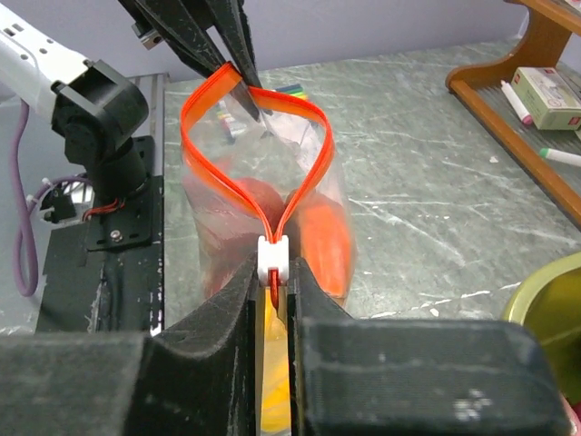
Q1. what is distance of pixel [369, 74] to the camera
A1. 68.3cm

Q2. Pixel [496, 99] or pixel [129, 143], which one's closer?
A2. pixel [129, 143]

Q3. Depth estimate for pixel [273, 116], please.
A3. 23.0cm

